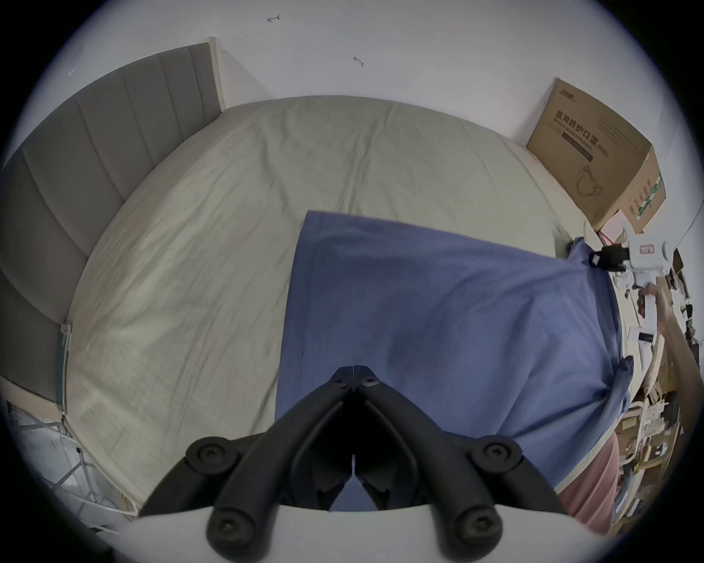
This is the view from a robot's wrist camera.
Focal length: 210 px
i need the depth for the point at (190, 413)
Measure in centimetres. 12.4 cm
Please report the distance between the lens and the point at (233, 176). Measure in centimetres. 28.3 cm
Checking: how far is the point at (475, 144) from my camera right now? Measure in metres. 0.467 m
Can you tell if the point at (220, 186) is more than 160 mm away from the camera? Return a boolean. true
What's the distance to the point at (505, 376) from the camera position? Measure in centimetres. 16.5 cm
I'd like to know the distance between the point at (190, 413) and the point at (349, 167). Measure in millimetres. 379 mm
